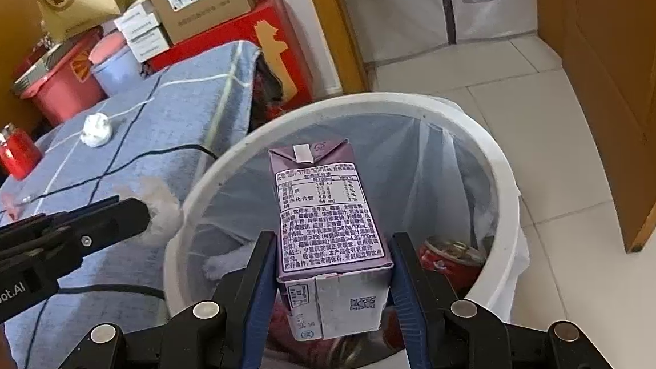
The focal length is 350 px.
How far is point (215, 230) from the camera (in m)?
0.276
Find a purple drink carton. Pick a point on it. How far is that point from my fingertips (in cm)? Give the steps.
Where the fingertips would meet: pixel (333, 252), depth ~ 12.9 cm
Purple drink carton: pixel (334, 267), depth ~ 10.4 cm
Forward = object depth - fingertip depth = 10.4 - 12.9 = -2.5 cm
Right of the fingertips ~ 0.0 cm
Down from the fingertips ~ -0.2 cm
Distance = sqrt(forward**2 + right**2 + down**2) = sqrt((-2.5)**2 + 0.0**2 + (-0.2)**2) = 2.5 cm
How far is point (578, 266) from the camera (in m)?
0.577
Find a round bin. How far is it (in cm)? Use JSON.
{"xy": [116, 69], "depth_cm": 87.1}
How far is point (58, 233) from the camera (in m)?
0.117
